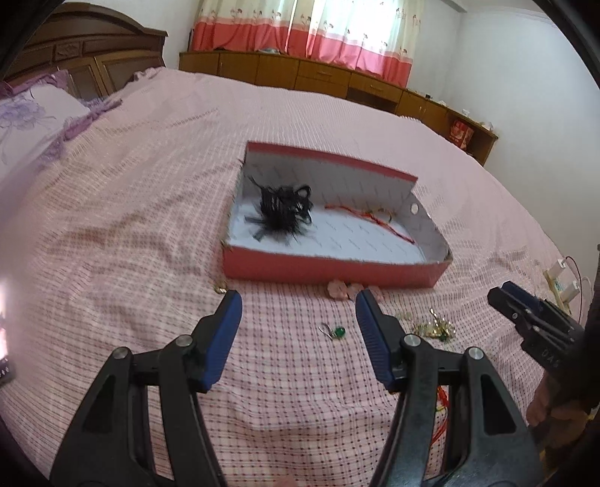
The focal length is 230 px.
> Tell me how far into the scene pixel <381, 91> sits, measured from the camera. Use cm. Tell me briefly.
Pixel <381, 91> has a depth from the camera of 189.7 centimetres.
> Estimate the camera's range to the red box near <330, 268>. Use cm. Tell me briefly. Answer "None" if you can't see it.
Measured from the camera, the red box near <330, 268> is 21.7 centimetres away.
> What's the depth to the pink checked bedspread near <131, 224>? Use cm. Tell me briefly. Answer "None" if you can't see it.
The distance between the lens and the pink checked bedspread near <131, 224> is 22.7 centimetres.
